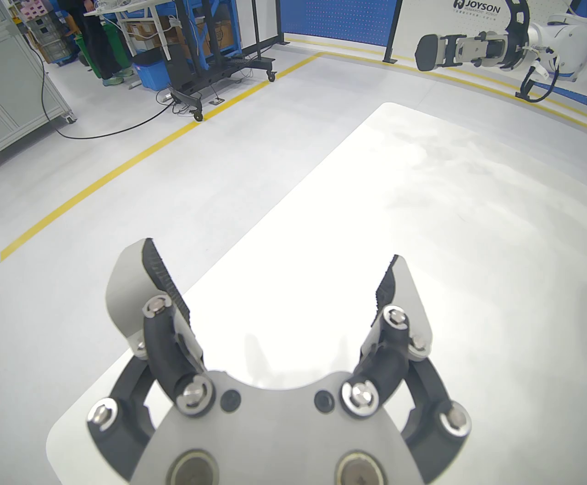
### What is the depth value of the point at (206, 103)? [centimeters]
204.6 centimeters from the camera.

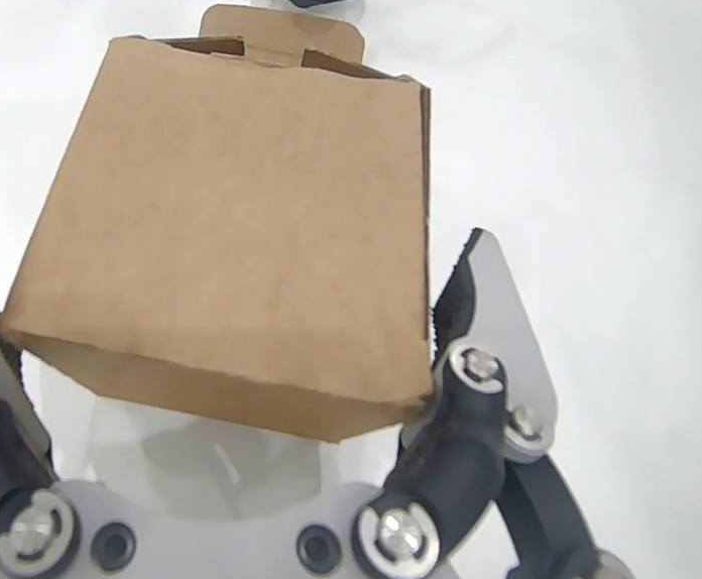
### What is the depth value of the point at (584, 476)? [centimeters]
18.4 centimeters from the camera.

